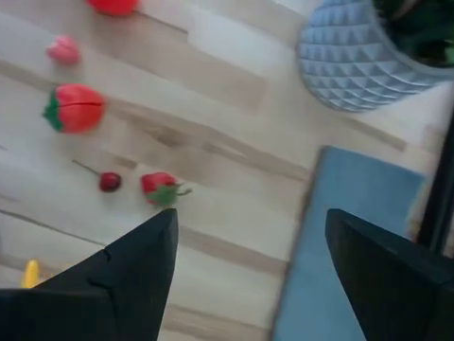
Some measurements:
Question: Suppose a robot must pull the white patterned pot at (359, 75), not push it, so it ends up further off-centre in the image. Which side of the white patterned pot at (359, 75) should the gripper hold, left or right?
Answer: right

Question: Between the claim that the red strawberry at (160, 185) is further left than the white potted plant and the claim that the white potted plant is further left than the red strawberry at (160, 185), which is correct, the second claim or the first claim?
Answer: the first claim

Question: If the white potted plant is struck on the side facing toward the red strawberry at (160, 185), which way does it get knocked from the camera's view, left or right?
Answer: right

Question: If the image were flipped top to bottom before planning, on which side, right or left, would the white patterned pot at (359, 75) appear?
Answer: right

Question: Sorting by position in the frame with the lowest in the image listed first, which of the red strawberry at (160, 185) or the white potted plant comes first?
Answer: the red strawberry

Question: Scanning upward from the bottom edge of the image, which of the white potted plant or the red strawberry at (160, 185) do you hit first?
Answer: the red strawberry

